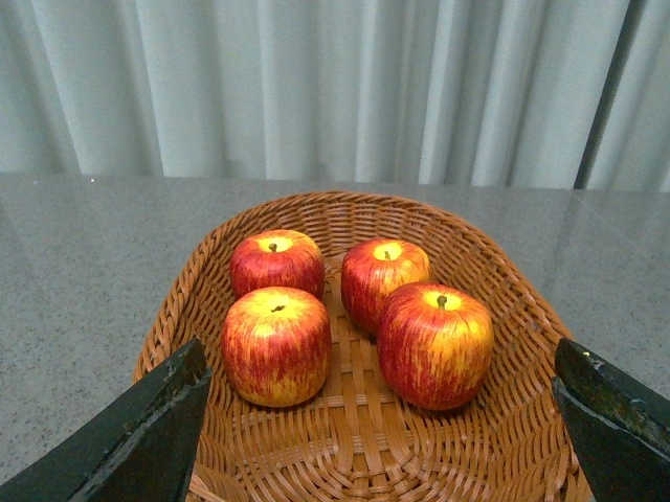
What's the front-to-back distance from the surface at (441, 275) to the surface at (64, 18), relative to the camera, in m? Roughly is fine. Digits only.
0.18
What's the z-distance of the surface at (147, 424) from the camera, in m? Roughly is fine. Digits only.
0.07
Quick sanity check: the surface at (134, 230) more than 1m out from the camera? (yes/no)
no
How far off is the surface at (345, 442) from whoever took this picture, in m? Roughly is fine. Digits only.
0.24
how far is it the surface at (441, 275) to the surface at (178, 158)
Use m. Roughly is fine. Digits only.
0.47
